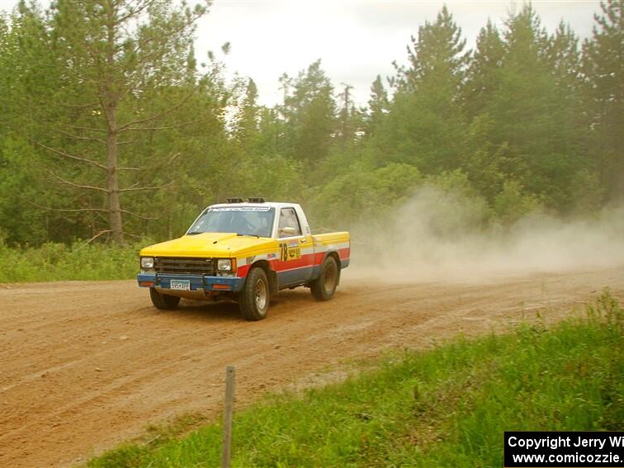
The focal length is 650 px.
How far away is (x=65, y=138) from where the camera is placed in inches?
855

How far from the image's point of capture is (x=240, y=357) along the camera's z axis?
8335mm

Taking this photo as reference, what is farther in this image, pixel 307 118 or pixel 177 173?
pixel 307 118

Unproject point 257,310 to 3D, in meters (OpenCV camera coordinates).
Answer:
(-0.87, 1.23, 10.41)

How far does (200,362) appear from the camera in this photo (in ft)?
26.7

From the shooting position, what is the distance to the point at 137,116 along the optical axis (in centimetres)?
2146

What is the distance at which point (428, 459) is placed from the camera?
4.85m

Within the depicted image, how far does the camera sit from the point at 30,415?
6.51 m

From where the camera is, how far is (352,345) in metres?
9.01

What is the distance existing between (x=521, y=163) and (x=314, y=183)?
1420cm

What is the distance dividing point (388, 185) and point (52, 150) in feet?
48.0

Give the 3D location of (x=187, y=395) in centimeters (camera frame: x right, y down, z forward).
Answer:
(-135, 175, 701)

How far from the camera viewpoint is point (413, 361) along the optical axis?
732 centimetres

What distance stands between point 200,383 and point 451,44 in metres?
44.2

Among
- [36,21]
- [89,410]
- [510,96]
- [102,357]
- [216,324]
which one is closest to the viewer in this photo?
[89,410]

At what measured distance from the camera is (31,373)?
25.1 feet

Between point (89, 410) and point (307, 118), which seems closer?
point (89, 410)

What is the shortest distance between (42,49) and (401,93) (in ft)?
87.3

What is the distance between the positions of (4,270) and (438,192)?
1911 cm

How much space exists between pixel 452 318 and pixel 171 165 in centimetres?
1450

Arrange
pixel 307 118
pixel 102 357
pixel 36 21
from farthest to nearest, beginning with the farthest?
pixel 307 118 > pixel 36 21 > pixel 102 357

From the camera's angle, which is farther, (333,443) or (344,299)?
(344,299)

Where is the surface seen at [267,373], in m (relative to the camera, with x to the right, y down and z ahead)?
(-0.53, 1.67, 7.74)
